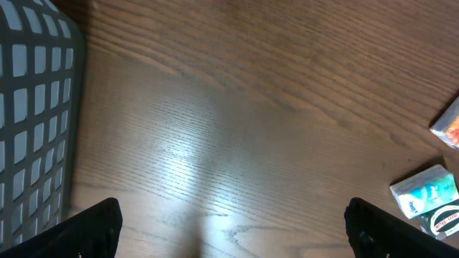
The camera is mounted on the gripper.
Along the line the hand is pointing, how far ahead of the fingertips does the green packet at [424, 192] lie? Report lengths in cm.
I'd say 18.3 cm.
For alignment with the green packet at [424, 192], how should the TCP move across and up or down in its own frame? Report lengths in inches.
It's 10.8 in to the right and 5.9 in down.
